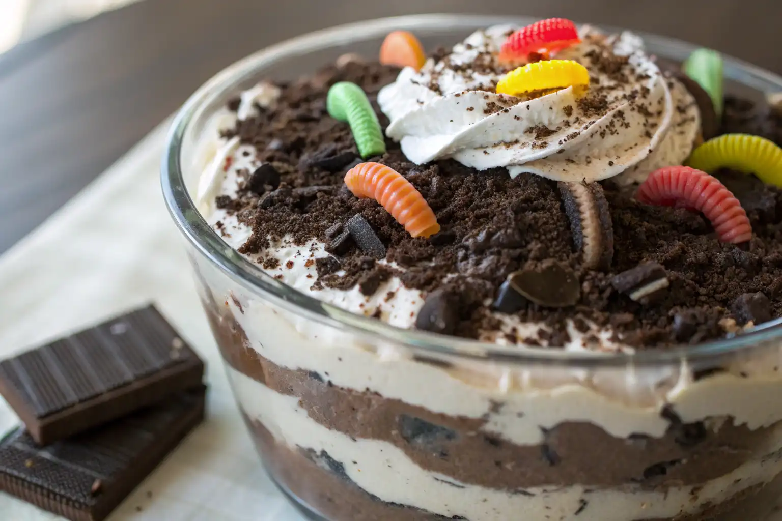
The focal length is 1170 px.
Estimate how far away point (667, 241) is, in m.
0.330
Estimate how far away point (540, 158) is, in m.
0.335
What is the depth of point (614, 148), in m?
0.349
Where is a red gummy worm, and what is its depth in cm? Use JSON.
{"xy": [697, 199], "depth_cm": 33.6}
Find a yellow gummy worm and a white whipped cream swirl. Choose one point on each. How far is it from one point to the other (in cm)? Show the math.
Yellow gummy worm: at (543, 77), depth ≈ 34.8 cm
White whipped cream swirl: at (544, 122), depth ≈ 34.6 cm
Offset in the image plane ≈ 1.4 cm
Depth offset = 34.8 - 34.6 = 0.2 cm
Total distance = sqrt(offset in the image plane^2 + depth offset^2) = sqrt(1.4^2 + 0.2^2) = 1.4 cm
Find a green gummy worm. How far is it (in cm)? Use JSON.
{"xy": [357, 117], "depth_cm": 36.0}
